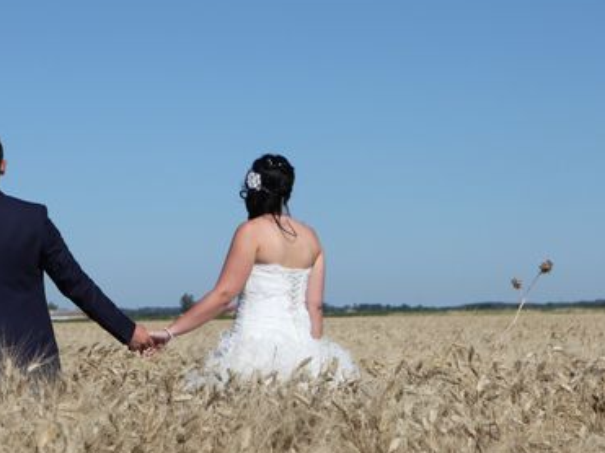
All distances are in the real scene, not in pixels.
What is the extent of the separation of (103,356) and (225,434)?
7.53ft

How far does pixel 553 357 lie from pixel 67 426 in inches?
141

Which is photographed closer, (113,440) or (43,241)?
(113,440)

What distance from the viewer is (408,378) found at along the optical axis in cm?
568

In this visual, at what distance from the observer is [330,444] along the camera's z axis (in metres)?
4.30

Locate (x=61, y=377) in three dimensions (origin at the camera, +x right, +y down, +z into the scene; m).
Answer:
(-1.17, 0.73, 5.47)

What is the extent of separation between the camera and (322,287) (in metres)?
7.52

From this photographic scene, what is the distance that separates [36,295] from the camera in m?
6.28

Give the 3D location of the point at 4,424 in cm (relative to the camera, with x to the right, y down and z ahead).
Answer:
(-111, 74, 421)

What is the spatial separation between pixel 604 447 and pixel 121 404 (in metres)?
2.01

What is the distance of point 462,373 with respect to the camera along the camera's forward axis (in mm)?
5778

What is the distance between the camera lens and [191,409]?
4.67 m

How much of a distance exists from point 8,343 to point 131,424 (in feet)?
6.11

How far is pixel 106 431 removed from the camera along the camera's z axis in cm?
422

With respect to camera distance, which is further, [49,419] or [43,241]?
[43,241]

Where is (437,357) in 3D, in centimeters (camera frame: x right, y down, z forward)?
(80, 78, 673)

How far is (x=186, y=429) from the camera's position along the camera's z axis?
4.34 metres

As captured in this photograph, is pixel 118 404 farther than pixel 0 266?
No

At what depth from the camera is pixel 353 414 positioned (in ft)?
15.2

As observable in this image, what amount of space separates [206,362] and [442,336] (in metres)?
8.21

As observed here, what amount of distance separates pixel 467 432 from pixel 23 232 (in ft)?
9.16
